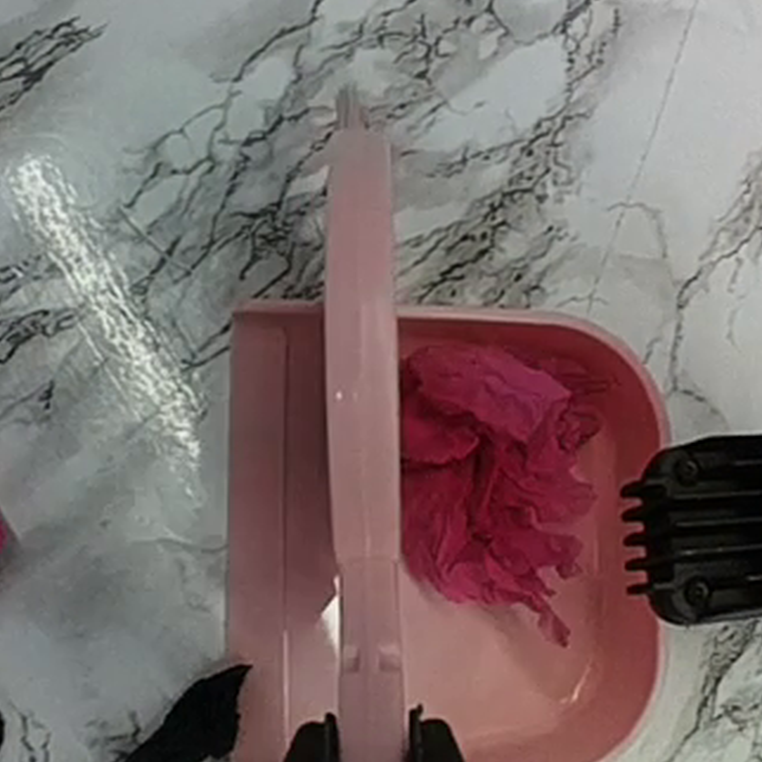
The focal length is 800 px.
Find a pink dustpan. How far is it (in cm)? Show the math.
Position in the image: (576, 704)
Edge pixels: (229, 478), (620, 483)
Size in the image = √((620 − 229)² + (483 − 478)²) = 391 px
Real size ≈ 11.9 cm
Distance from the camera = focal length × real size / size in the image = 800 × 11.9 / 391 = 24.3 cm
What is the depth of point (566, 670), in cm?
23.0
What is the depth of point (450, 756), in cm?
8.0
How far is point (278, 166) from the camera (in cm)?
23.8
